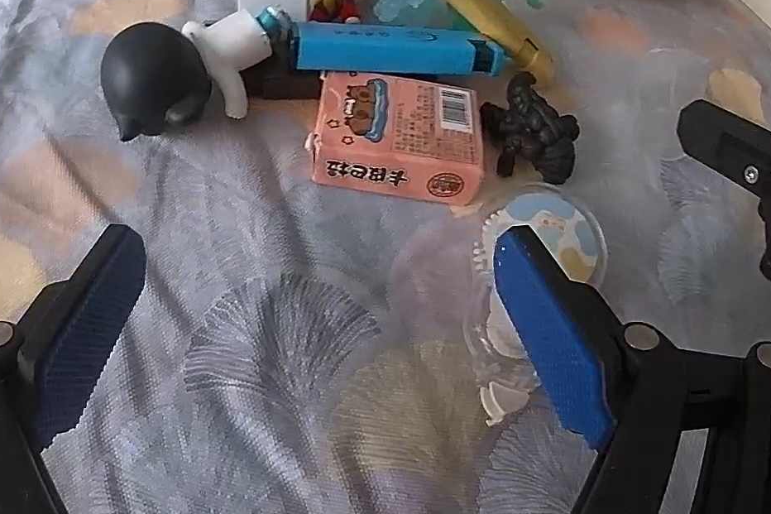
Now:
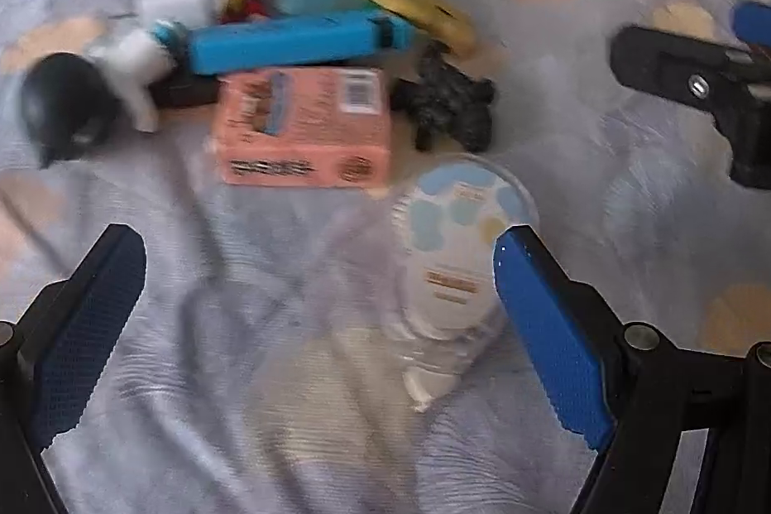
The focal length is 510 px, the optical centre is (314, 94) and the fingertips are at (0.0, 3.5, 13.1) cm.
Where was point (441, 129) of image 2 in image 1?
[526, 157]
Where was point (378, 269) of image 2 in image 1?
[460, 285]
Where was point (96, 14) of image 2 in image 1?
out of view
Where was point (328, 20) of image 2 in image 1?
[430, 34]
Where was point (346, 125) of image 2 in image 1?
[441, 140]
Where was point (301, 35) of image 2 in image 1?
[404, 45]
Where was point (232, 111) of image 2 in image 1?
[329, 110]
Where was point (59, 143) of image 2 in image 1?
[144, 116]
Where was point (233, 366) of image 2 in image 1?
[312, 367]
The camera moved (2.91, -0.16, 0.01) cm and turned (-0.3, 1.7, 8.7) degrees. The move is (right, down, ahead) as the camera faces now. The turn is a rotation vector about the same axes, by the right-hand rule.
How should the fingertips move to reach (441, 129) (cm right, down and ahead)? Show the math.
In image 1: (526, 157)
Lens distortion: too large to triangulate
Depth ~ 17.0 cm
Right of the camera = (x - centre x) * depth / focal length = (441 - 314) * 17.0 / 510 = 4.2 cm
Down from the camera = (y - centre y) * depth / focal length = (129 - 94) * 17.0 / 510 = 1.2 cm
From the fingertips = (right, down, depth) - fingertips = (4.2, 1.2, 17.0) - (0.0, 3.5, 13.1) = (4.2, -2.3, 3.9) cm
Would the fingertips close on that exact spot? no
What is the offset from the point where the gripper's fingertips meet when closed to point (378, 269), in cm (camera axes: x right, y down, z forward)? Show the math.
In image 1: (460, 285)
Lens distortion: too large to triangulate
Depth ~ 14.6 cm
Right of the camera ~ 1.9 cm
Down from the camera ~ 5.2 cm
From the fingertips = (right, down, depth) - fingertips = (1.9, 5.2, 14.6) - (0.0, 3.5, 13.1) = (1.9, 1.7, 1.5) cm
Would the fingertips close on that exact spot? no
